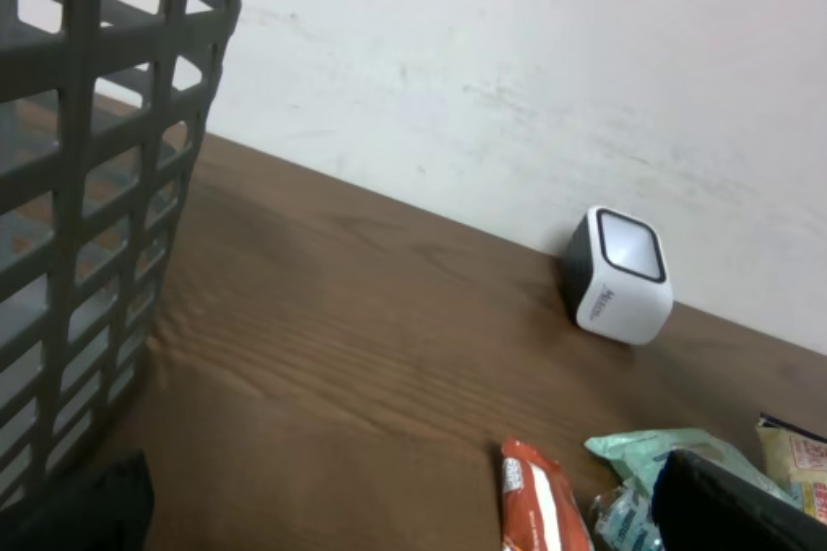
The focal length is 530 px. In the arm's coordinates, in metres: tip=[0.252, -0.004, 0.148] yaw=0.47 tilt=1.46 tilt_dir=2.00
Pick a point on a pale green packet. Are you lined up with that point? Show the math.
Pale green packet: at (636, 452)
Spot straight below the gripper: below the picture
Gap right in the picture ≈ 0.223 m
Gap up in the picture ≈ 0.182 m
Picture right, in the arm's axes = (cos(yaw), sin(yaw)) = (cos(0.47), sin(0.47)) = (0.892, 0.453)
Picture up, in the arm's axes = (-sin(yaw), cos(yaw)) = (-0.453, 0.892)
Move = gap right * picture right + gap up * picture up = 0.223 * (0.892, 0.453) + 0.182 * (-0.453, 0.892) = (0.116, 0.263) m
New position = tip + move = (0.252, -0.004) + (0.116, 0.263) = (0.368, 0.259) m
Distance to move = sqrt(0.116^2 + 0.263^2) = 0.287 m
Lined up (within 0.02 m)? 0.287 >= 0.02, so no
